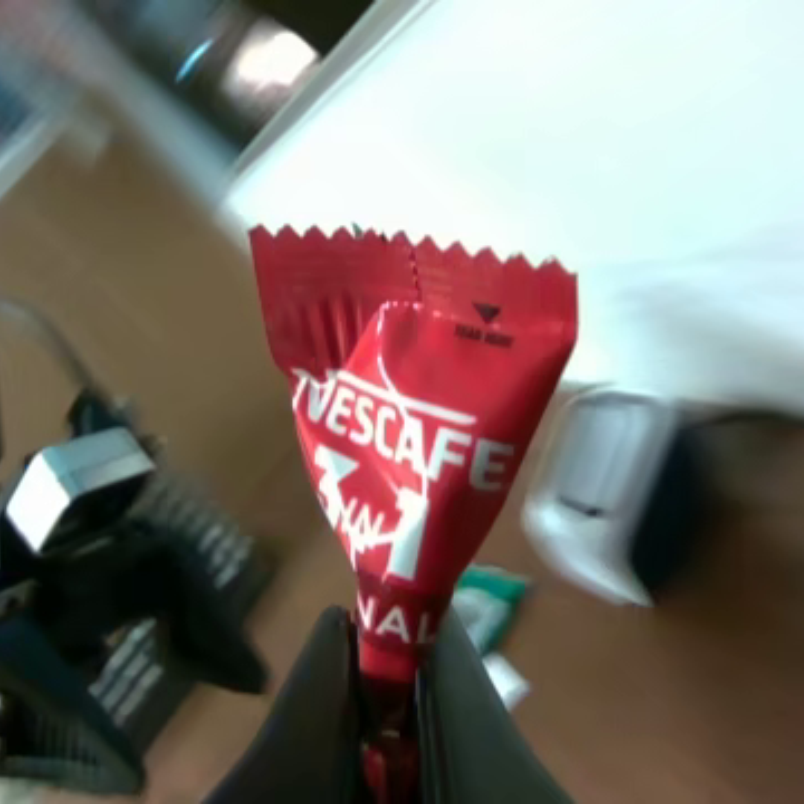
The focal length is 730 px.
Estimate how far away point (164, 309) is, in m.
1.162
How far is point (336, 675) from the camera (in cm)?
7.2
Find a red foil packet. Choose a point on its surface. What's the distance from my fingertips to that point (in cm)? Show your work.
Where the fingertips would meet: pixel (373, 664), depth ~ 9.5 cm
Red foil packet: pixel (418, 331), depth ~ 8.2 cm
Ahead = object depth - fingertip depth = 8.2 - 9.5 = -1.3 cm
Right of the fingertips ~ 0.5 cm
Down from the fingertips ~ -4.2 cm
Distance = sqrt(ahead**2 + right**2 + down**2) = sqrt((-1.3)**2 + 0.5**2 + (-4.2)**2) = 4.4 cm
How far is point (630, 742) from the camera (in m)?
0.409
